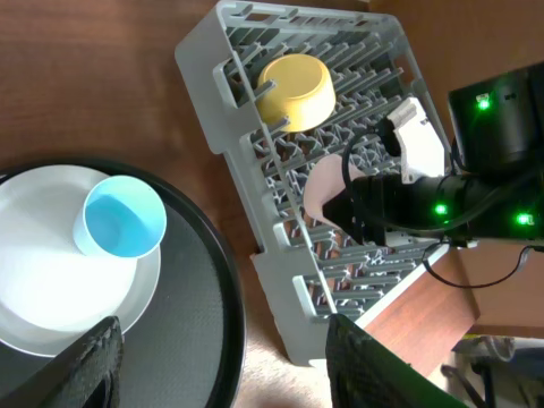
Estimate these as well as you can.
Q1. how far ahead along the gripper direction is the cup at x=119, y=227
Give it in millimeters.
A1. About 278 millimeters.

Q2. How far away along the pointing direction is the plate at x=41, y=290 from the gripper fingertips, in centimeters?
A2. 21 centimeters.

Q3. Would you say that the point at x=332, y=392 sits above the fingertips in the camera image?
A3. No.

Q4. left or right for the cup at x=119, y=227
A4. Left, as far as I can tell.

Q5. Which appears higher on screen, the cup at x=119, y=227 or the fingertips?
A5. In the shot, the cup at x=119, y=227 appears higher than the fingertips.

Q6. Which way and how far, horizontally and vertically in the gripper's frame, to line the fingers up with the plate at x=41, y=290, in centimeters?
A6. It's 18 centimeters left and 16 centimeters down in the gripper's frame.

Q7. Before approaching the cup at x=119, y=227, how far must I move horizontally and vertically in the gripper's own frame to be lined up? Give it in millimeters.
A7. Aligning the claw with the cup at x=119, y=227 in the gripper frame takes 118 millimeters left and 126 millimeters down.

